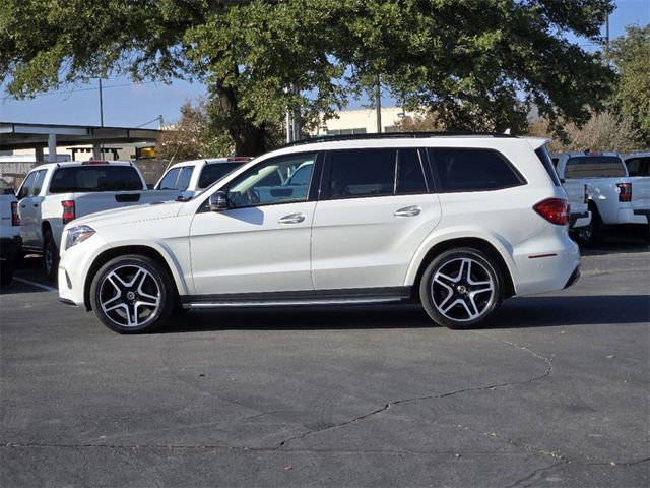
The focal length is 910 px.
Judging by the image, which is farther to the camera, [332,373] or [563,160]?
[563,160]

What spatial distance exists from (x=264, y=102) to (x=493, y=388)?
1257cm

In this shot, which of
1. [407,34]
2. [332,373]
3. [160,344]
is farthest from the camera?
[407,34]

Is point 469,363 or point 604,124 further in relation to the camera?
point 604,124

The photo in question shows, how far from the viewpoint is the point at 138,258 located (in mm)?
8852

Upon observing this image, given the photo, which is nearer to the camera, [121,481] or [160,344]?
[121,481]

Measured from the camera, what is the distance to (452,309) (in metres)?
8.80

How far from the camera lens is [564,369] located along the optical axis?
7.21 m

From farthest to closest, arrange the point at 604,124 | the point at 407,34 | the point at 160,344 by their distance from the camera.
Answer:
the point at 604,124, the point at 407,34, the point at 160,344

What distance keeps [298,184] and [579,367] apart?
3262 millimetres

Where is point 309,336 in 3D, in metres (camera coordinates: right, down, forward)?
(-0.15, 0.89, 8.77)

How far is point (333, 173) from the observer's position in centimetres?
887

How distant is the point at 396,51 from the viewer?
17766mm

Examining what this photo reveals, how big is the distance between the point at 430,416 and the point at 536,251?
3.20 metres

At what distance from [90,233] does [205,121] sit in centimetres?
3228

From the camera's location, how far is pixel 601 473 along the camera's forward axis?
495cm

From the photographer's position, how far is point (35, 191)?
631 inches

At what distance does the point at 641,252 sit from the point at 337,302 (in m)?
10.0

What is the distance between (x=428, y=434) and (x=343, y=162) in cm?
389

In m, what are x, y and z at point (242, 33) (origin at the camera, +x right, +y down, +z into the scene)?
(-1.60, -4.08, 17.55)

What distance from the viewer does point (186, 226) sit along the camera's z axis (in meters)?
8.82

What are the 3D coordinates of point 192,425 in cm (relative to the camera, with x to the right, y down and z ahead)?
(-86, 117, 586)

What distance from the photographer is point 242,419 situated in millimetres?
5973
